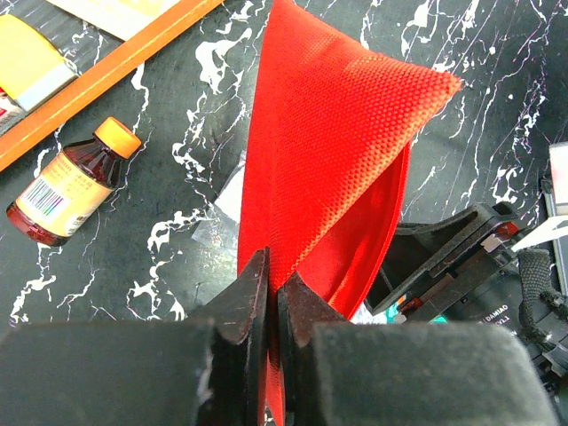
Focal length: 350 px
### Is point 220,197 at less than 15 in from the camera?
[A] No
[B] Yes
[B]

### How far away from the viewer does point 18,297 sit?
[A] 11.2 in
[B] 4.1 in
[C] 6.8 in
[A]

### Depth comparison between point 505,117 and point 173,113: which is farther?
[A] point 173,113
[B] point 505,117
[B]

### How far away from the viewer does point 277,267 sit?
[A] 9.1 in
[B] 4.1 in
[B]

### How much more depth does point 130,66 have than point 293,198?
[A] 5.6 in
[B] 3.1 in
[A]

### Calculate the distance from point 18,297 to point 173,113.
[A] 7.8 in
[B] 15.7 in
[A]

